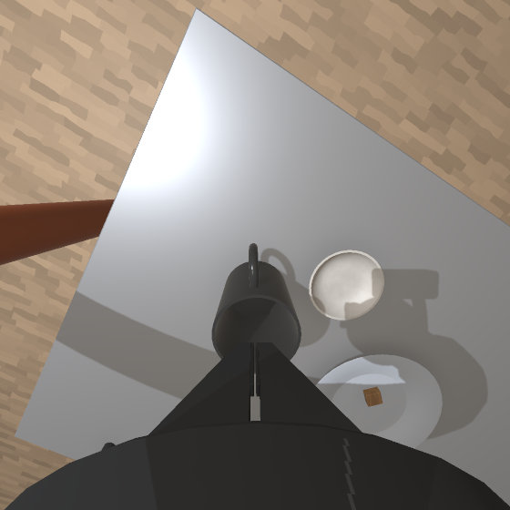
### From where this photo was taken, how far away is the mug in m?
About 0.347 m

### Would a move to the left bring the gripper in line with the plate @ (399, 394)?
No

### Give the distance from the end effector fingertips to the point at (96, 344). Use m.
About 0.371 m

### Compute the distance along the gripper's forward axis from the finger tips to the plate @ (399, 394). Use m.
About 0.215 m

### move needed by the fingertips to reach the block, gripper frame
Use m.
Right 0.185 m, down 0.254 m and forward 0.204 m

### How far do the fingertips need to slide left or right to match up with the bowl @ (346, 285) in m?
Right 0.131 m

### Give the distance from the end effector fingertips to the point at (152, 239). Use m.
About 0.268 m

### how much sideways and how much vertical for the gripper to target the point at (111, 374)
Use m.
Left 0.226 m and down 0.226 m

